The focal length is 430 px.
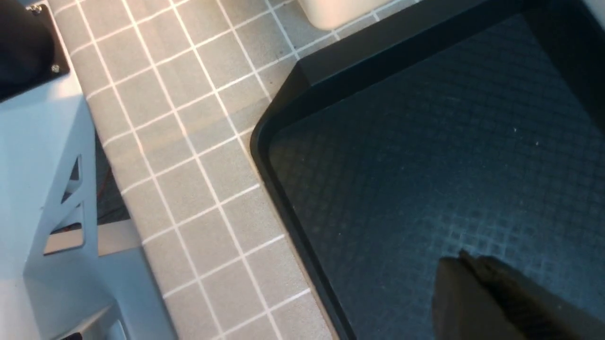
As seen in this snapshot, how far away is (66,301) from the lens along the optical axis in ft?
1.784

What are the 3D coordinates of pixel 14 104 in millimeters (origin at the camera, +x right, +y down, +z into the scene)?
(-275, -68, 399)

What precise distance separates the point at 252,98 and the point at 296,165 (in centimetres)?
7.5

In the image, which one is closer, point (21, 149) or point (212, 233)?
point (212, 233)

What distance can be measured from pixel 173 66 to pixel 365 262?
0.246m

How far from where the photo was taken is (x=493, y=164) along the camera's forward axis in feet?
1.138

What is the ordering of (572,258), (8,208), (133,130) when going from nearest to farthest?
(572,258) < (133,130) < (8,208)

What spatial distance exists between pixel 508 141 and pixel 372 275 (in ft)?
0.507

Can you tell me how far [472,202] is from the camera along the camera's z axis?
34.2 centimetres

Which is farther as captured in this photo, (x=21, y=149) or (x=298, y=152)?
(x=21, y=149)

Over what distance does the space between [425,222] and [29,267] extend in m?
0.462

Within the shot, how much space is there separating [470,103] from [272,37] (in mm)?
185

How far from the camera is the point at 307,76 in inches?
13.64

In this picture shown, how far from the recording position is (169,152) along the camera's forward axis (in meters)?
0.376

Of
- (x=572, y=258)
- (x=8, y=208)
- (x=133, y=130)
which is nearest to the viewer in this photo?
(x=572, y=258)

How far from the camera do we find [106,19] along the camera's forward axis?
40.9cm

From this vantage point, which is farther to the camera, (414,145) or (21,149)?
(21,149)

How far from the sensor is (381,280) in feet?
1.097

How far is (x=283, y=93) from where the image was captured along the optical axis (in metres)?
0.353

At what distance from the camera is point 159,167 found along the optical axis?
0.373 m

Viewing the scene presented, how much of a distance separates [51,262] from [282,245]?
351mm

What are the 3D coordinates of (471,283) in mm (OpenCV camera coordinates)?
(35, 23, 95)

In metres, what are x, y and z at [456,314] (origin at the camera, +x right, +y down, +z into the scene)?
(0.029, 0.027, 0.086)
